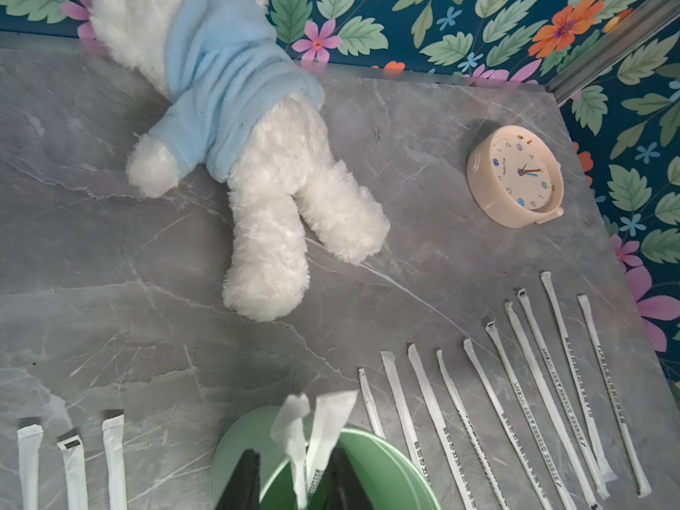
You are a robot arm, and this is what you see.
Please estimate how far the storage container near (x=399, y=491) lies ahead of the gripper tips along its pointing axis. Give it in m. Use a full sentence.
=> The fingertips would come level with the storage container near (x=399, y=491) after a forward move of 0.042 metres.
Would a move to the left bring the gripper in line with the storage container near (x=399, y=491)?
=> No
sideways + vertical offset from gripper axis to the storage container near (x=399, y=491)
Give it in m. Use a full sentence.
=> To line the gripper up with the storage container near (x=399, y=491) in its own frame, it should move 0.052 metres to the right and 0.080 metres down.
